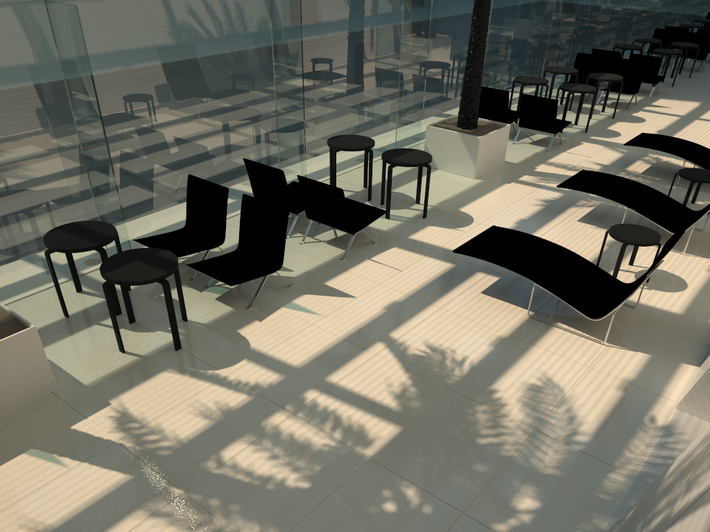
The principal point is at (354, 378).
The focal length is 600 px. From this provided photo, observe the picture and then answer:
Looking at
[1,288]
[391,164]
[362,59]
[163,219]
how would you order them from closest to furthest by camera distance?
[1,288] < [163,219] < [391,164] < [362,59]

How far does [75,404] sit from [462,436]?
10.6 ft

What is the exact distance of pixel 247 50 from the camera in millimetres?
7414

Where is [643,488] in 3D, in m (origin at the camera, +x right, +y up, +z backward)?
(2.12, -0.81, -4.44)

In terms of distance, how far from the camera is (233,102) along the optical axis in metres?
7.56

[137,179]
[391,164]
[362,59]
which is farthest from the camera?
[362,59]

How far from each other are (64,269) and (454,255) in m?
4.52

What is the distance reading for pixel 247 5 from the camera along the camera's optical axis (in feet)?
23.5

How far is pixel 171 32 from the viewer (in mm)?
6564

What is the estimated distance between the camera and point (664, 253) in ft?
18.0

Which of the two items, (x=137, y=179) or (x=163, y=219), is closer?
(x=137, y=179)

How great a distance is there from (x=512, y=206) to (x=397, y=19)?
350cm

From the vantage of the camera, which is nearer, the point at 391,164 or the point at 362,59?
the point at 391,164

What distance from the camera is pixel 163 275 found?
5307mm

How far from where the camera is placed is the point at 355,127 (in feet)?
31.3

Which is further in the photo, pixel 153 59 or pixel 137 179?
pixel 137 179

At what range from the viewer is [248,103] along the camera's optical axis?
305 inches

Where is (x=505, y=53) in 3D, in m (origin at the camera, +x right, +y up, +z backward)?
(2.85, 6.14, -11.42)

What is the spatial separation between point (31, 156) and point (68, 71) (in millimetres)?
892

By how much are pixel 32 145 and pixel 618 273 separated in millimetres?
6491

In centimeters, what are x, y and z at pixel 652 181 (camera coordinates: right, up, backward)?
(480, 319, -976)

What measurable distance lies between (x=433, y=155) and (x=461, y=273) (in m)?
3.76

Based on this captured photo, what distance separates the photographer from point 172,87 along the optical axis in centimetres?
683
